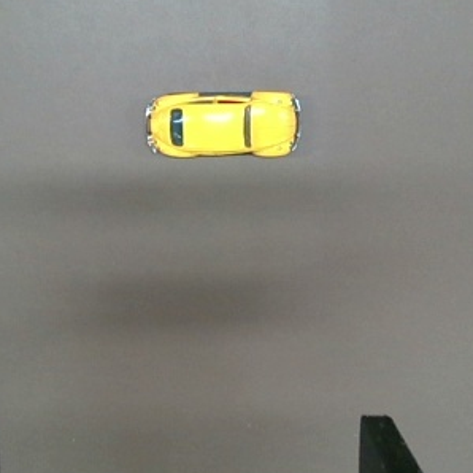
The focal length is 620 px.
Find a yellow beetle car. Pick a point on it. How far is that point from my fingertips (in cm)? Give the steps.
Where the fingertips would meet: at (180, 428), depth ≈ 16.4 cm
Yellow beetle car: at (199, 124), depth ≈ 42.2 cm
Ahead = object depth − fingertip depth = 42.2 − 16.4 = 25.8 cm
Right of the fingertips ≈ -0.3 cm
Down from the fingertips ≈ -11.1 cm
Straight-line distance = √(ahead² + right² + down²) = √(25.8² + (-0.3)² + (-11.1)²) = 28.1 cm
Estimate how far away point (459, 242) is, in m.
0.48
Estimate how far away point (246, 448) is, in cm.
50.7
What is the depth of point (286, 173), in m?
0.47
